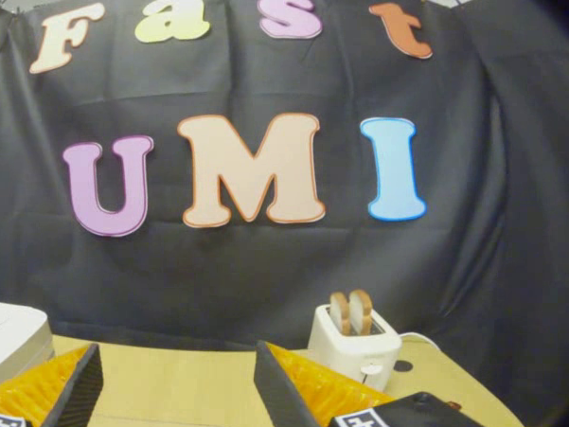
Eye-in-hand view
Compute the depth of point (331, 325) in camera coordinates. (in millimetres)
531 millimetres
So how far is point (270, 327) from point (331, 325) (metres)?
0.317 metres
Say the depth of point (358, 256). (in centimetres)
80.6 centimetres
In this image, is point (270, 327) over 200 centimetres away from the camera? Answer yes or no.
No
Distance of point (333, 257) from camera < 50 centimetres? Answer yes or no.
No
